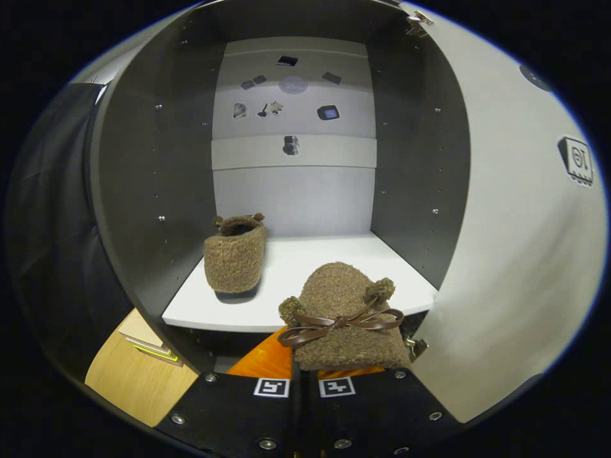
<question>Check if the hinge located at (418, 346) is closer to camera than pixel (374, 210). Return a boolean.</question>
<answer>true</answer>
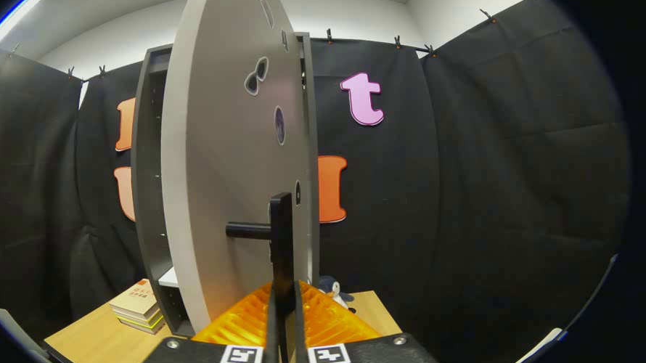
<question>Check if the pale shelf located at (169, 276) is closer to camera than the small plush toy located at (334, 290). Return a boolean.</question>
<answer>true</answer>
